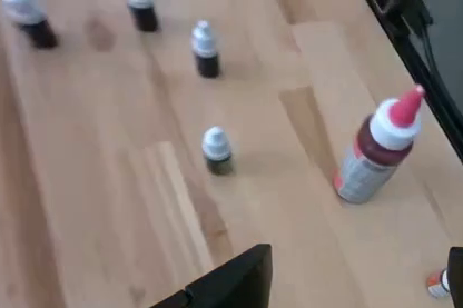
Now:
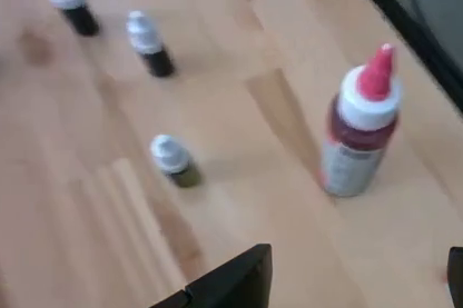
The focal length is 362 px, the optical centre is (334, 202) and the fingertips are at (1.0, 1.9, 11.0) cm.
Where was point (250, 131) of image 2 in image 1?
[279, 136]
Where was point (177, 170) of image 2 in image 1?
[220, 158]
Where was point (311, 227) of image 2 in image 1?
[321, 225]
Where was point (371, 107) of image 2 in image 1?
[397, 131]
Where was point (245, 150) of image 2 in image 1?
[272, 151]
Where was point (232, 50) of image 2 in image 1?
[270, 64]
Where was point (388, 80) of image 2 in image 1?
[415, 113]
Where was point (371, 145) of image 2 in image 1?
[388, 162]
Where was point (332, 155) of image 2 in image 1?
[354, 165]
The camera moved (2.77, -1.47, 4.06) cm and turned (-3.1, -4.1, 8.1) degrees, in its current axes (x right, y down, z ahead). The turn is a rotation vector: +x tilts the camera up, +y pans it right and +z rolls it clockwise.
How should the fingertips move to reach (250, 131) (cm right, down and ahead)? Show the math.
In image 1: (279, 136)
Lens distortion: small
Without the rotation = (279, 136) rotated by (3.1, 4.1, -8.1) degrees = (295, 123)
Disparity in x = 295 - 250 = 45 px
Pixels from centre = 295 - 334 = -39 px
Depth = (focal length * move right - pixels from centre * move ahead) / disparity = (362 * 2.77 - (-39) * 4.06) / 45 = (1002.74 - (-158.34)) / 45 = 1161.08 / 45 = 25.8 cm
Right of the camera = (x - centre x) * depth / focal length = (250 - 334) * 25.8 / 362 = -6.0 cm
Down from the camera = (y - centre y) * depth / focal length = (131 - 202) * 25.8 / 362 = -5.1 cm
From the fingertips = (right, down, depth) - fingertips = (-6.0, -5.1, 25.8) - (1.0, 1.9, 11.0) = (-7.0, -7.0, 14.8) cm
Between the fingers? no
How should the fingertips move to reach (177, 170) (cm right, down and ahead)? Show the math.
In image 1: (220, 158)
Lens distortion: small
Without the rotation = (220, 158) rotated by (3.1, 4.1, -8.1) degrees = (241, 154)
Disparity in x = 241 - 177 = 64 px
Pixels from centre = 241 - 334 = -93 px
Depth = (focal length * move right - pixels from centre * move ahead) / disparity = (362 * 2.77 - (-93) * 4.06) / 64 = (1002.74 - (-377.58)) / 64 = 1380.32 / 64 = 21.6 cm
Right of the camera = (x - centre x) * depth / focal length = (177 - 334) * 21.6 / 362 = -9.4 cm
Down from the camera = (y - centre y) * depth / focal length = (170 - 202) * 21.6 / 362 = -1.9 cm
From the fingertips = (right, down, depth) - fingertips = (-9.4, -1.9, 21.6) - (1.0, 1.9, 11.0) = (-10.4, -3.8, 10.6) cm
Between the fingers? no
